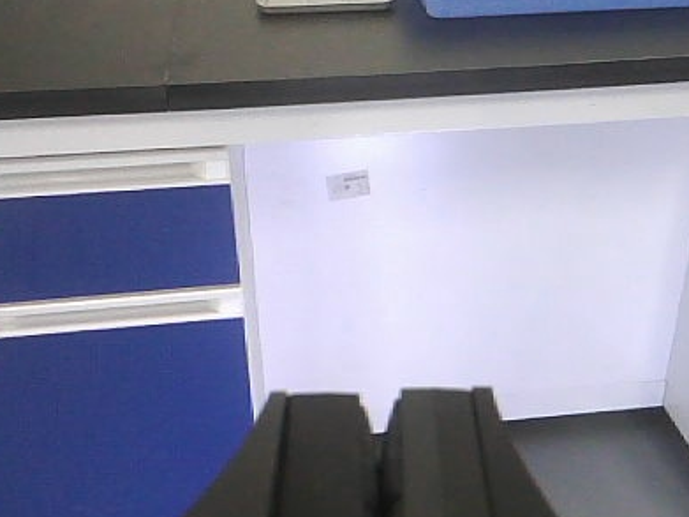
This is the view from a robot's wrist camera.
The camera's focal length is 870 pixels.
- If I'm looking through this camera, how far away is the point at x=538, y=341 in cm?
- 135.1 centimetres.
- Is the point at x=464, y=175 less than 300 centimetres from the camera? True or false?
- True.
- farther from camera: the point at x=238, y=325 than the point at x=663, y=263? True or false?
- False.
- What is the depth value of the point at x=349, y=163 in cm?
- 116.1 centimetres.
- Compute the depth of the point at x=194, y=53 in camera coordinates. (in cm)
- 77.8 centimetres.
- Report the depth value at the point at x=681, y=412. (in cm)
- 137.5 centimetres.
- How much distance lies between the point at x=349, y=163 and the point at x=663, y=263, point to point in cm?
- 51.7 centimetres.
